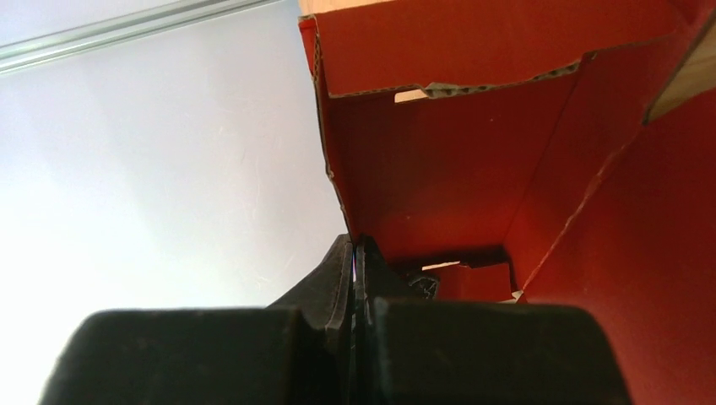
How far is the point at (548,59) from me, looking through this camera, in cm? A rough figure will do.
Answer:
Around 9cm.
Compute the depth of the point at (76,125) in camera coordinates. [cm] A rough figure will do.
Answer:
Around 65cm.
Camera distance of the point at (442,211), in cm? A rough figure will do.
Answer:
Around 16cm.
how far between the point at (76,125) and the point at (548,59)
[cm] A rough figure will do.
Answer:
Around 80cm.
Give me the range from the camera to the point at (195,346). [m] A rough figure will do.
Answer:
Around 0.03m.
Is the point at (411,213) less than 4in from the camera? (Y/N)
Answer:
N.
